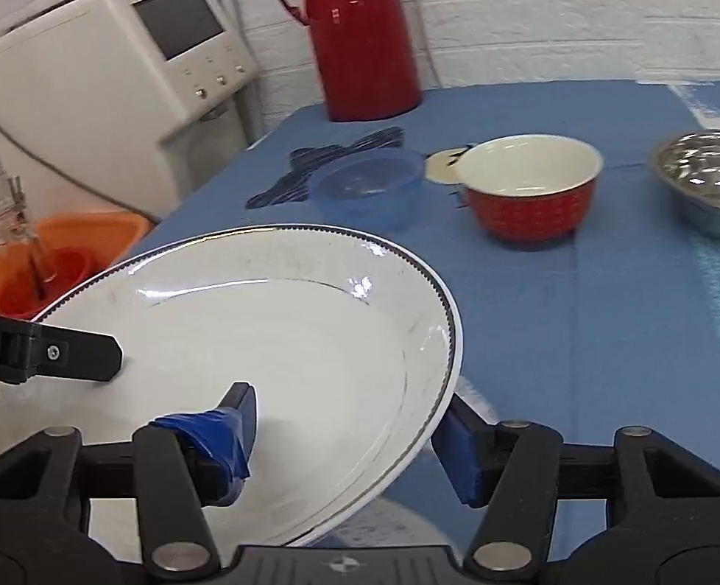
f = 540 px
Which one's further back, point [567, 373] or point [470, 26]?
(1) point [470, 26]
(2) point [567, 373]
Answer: 1
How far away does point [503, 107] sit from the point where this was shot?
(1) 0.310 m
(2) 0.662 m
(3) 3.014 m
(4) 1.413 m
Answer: 2
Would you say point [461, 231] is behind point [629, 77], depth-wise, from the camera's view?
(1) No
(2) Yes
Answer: 1
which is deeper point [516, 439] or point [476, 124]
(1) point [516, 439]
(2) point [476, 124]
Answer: 2
